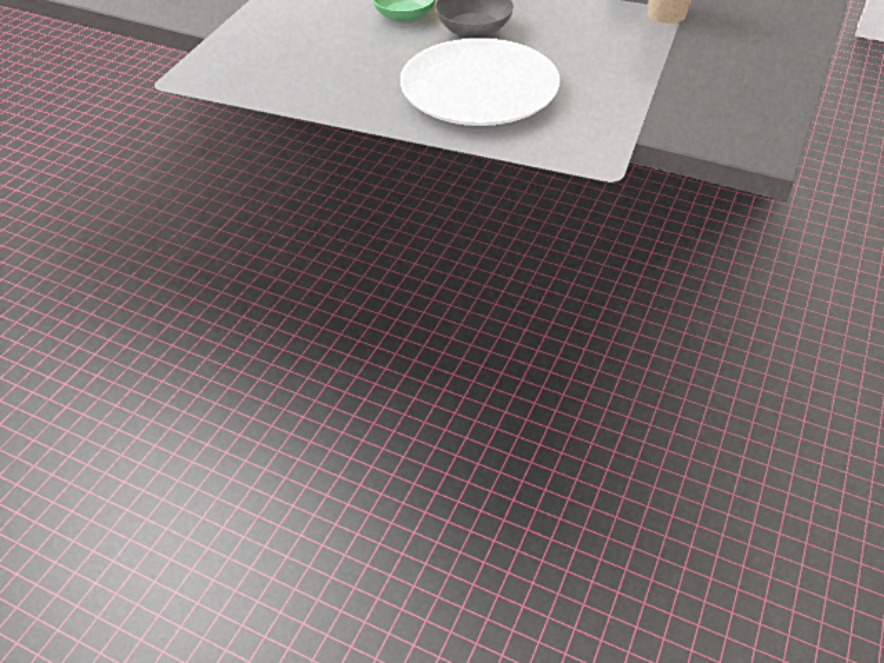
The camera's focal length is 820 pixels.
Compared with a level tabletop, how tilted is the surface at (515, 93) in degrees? 0°
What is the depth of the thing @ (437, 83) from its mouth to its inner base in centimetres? 1.3 cm
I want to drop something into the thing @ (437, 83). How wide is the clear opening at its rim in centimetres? 17.8 cm
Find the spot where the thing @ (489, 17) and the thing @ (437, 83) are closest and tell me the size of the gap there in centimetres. 1.0 cm
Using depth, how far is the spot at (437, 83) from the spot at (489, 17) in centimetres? 17.4 cm
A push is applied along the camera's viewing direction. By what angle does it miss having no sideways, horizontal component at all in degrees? 43°
